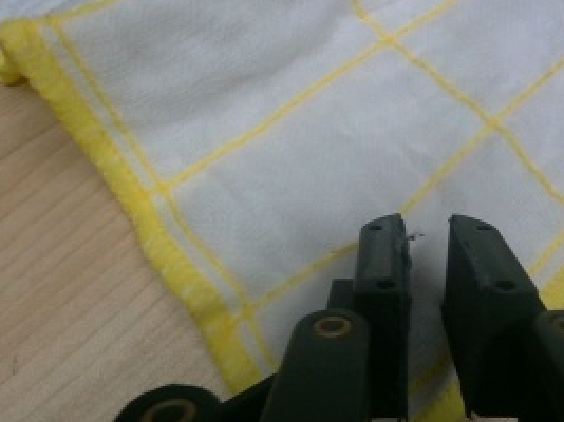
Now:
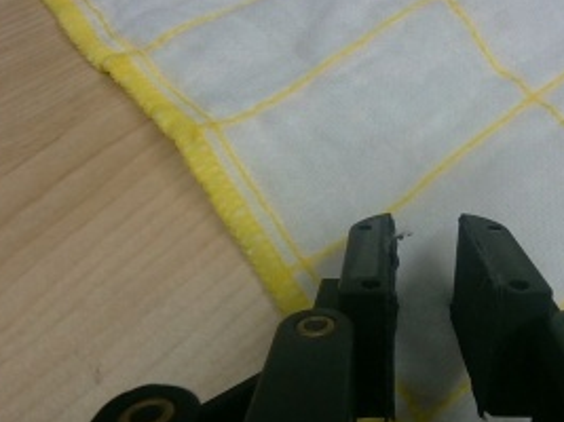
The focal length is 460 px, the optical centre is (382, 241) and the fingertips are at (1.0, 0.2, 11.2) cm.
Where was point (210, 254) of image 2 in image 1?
[131, 241]
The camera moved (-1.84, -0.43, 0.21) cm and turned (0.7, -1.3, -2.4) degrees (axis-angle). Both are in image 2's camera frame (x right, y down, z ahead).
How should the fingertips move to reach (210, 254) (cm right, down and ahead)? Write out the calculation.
In image 1: (131, 241)
Lens distortion: small
With the camera's turn undone = (131, 241) rotated by (-0.7, 1.3, 2.4) degrees = (144, 236)
Parallax in x = 144 − 210 = -66 px
Pixels from centre = 144 − 382 = -238 px
Depth = (focal length × move right − pixels from centre × move ahead) / parallax = (460 × (-1.84) − (-238) × 0.21) / (-66) = (-846.4 − (-49.98)) / (-66) = -796.42 / (-66) = 12.1 cm
Right of the camera = (x − centre x) × depth / focal length = (210 − 382) × 12.1 / 460 = -4.5 cm
Down from the camera = (y − centre y) × depth / focal length = (254 − 241) × 12.1 / 460 = 0.3 cm
From the fingertips = (right, down, depth) − fingertips = (-4.5, 0.3, 12.1) − (1.0, 0.2, 11.2) = (-5.5, 0.1, 0.9) cm
Between the fingers? no
